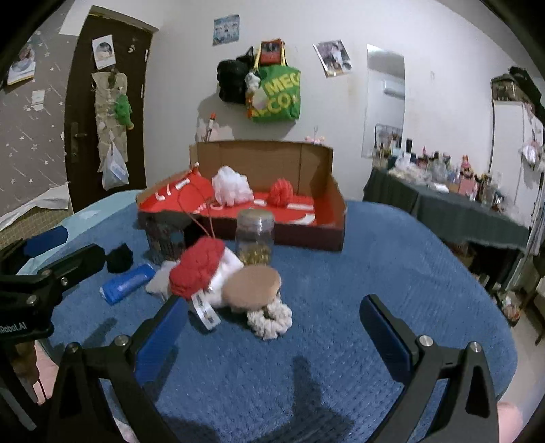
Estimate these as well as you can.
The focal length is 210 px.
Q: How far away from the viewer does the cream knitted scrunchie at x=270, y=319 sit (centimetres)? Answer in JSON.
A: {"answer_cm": 17.1}
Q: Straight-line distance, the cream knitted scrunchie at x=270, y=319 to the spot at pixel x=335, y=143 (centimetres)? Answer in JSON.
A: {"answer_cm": 134.6}
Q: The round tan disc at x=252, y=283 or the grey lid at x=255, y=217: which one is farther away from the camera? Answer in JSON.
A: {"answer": "grey lid"}
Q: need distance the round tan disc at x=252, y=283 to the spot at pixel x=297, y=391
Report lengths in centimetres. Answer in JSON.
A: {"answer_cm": 9.9}
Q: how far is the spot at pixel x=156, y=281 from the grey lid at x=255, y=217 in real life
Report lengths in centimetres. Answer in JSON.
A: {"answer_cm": 12.9}
